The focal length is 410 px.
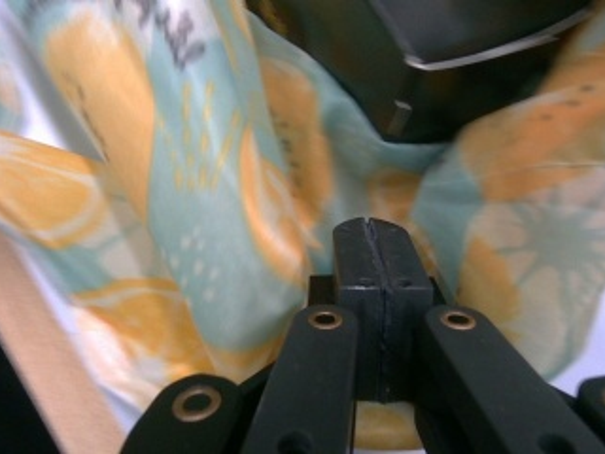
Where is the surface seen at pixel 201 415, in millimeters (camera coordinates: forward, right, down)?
(55, -13, 25)

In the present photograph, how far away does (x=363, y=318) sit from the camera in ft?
0.253

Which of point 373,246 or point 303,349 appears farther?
point 373,246

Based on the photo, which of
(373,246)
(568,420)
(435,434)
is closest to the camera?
(568,420)

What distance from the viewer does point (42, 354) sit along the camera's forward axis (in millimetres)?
115

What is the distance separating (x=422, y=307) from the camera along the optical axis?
7.6 centimetres

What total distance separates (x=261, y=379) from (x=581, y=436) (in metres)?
0.045

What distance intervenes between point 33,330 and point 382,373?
96 mm

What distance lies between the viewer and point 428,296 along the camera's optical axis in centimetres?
7.6

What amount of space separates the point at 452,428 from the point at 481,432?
0.016 meters

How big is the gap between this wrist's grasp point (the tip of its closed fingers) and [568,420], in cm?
6.9

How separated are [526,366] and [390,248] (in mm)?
37

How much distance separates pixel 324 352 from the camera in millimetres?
63

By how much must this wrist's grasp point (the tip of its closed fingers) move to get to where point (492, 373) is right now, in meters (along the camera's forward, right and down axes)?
(-0.056, 0.010, 0.014)

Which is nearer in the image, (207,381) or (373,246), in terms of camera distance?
(207,381)

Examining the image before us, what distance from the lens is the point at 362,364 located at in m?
0.078

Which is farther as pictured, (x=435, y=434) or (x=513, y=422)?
(x=435, y=434)

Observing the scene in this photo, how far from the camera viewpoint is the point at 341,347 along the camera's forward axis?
0.210ft

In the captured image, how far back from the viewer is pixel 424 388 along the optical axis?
74mm

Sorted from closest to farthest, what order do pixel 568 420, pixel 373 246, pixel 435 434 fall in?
pixel 568 420
pixel 435 434
pixel 373 246

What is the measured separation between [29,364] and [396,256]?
0.344 feet

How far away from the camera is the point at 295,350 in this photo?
6.3 centimetres

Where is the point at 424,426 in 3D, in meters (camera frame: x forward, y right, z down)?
(0.073, 0.022, 0.036)

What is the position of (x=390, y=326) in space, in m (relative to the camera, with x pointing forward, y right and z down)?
(0.076, 0.017, 0.019)
